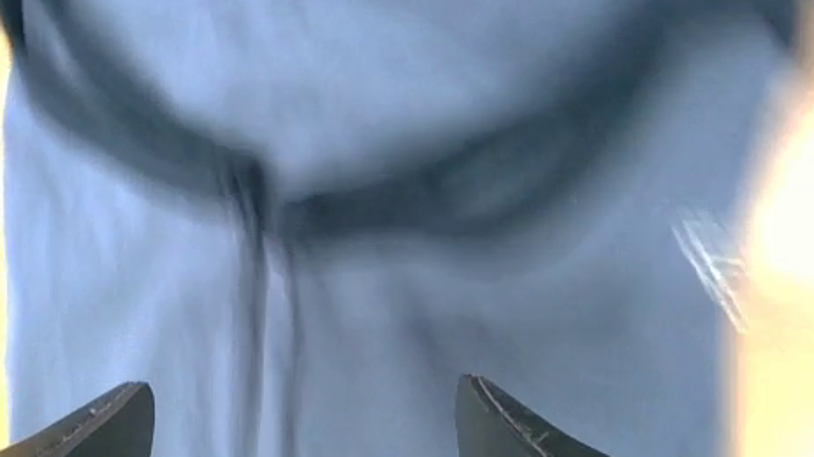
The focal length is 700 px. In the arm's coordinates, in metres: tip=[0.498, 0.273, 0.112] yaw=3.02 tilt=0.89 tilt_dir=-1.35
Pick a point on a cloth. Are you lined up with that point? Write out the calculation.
Cloth: at (336, 27)
Going straight down, the gripper lands at: (401, 354)
Gap right in the image ≈ -0.017 m
Gap up in the image ≈ 0.100 m
Image right, in the arm's axes = (cos(yaw), sin(yaw)) = (cos(3.02), sin(3.02)) = (-0.993, 0.121)
Image up, in the arm's axes = (-sin(yaw), cos(yaw)) = (-0.121, -0.993)
Move = gap right × image right + gap up × image up = -0.017 × (-0.993, 0.121) + 0.100 × (-0.121, -0.993) = (0.005, -0.101) m
New position = tip + move = (0.498, 0.273) + (0.005, -0.101) = (0.503, 0.172) m
Length of the move = √(0.005² + (-0.101)²) = 0.101 m
Lined up (within 0.02 m)? 0.101 ≥ 0.02, so no
